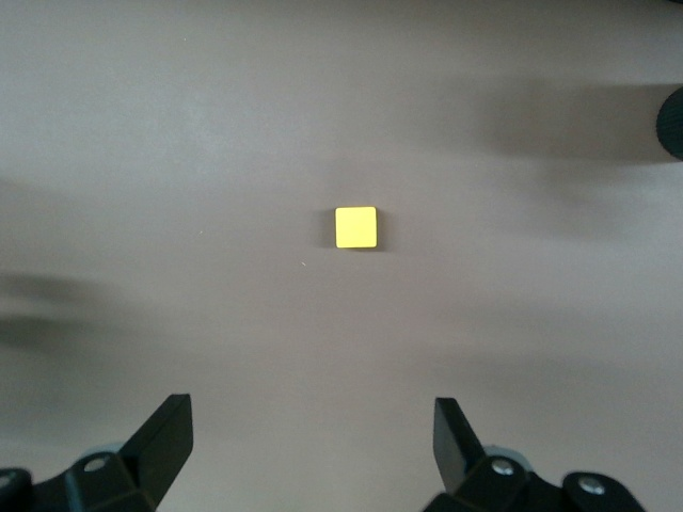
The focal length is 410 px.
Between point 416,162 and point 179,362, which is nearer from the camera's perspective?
point 416,162

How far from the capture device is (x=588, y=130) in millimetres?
523

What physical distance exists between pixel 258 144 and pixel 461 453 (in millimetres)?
508

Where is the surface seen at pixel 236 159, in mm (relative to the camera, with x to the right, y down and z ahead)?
(-146, -133, 559)

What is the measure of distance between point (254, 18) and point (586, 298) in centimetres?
57.5

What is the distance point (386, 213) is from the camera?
556 mm

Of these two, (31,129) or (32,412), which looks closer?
(31,129)

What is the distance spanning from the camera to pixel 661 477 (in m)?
0.580

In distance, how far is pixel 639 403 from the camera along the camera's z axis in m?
0.568

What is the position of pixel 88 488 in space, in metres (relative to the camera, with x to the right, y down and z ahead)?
(-0.061, 0.055, 0.098)

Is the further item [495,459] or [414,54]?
[414,54]

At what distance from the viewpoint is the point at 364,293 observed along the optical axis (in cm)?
57.3

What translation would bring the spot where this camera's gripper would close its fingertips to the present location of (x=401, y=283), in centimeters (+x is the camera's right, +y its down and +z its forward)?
(9.0, -2.5, 40.4)

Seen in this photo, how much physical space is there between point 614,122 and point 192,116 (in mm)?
549

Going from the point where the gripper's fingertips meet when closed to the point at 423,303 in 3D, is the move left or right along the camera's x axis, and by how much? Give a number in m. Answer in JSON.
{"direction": "right", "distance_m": 0.119}

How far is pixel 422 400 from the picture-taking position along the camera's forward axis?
589 millimetres

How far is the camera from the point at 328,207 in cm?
56.0

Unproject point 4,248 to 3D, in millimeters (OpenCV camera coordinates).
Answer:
(-497, -14, 599)

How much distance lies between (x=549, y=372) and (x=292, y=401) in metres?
0.365

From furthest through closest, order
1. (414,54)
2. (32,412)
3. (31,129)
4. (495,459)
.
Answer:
(32,412) → (31,129) → (414,54) → (495,459)

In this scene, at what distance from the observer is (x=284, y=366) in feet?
1.955

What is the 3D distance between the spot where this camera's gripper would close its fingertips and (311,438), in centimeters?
49.3

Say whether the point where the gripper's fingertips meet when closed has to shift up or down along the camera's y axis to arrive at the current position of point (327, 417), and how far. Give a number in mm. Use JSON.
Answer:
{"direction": "down", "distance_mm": 174}

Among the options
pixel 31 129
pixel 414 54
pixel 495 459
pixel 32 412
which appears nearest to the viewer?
pixel 495 459

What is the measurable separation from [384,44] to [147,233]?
1.348 ft

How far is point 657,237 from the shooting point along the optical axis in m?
0.536

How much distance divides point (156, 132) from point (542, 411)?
66.3cm
